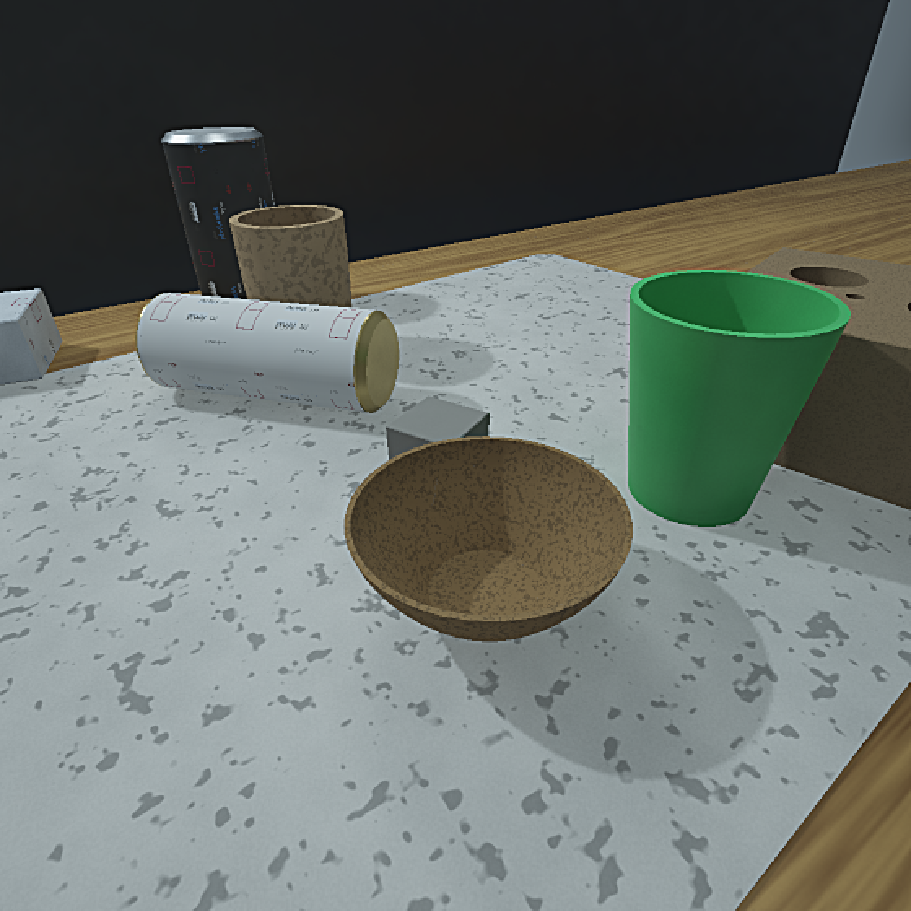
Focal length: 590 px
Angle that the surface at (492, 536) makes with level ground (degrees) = 48 degrees
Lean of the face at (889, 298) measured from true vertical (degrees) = 90 degrees
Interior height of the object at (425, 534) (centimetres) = 3.5 cm
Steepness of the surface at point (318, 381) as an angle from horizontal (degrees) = 88 degrees
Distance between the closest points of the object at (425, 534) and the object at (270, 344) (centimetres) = 8.2 cm
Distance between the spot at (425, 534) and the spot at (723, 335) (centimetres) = 12.0 cm
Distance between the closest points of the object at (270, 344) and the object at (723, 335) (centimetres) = 12.3 cm
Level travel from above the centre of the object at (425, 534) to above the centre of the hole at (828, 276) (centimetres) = 22.6 cm
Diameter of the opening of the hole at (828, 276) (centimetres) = 3.4 cm
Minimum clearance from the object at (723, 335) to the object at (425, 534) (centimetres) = 3.3 cm
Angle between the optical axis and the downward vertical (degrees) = 57 degrees
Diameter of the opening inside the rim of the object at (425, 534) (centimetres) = 8.6 cm
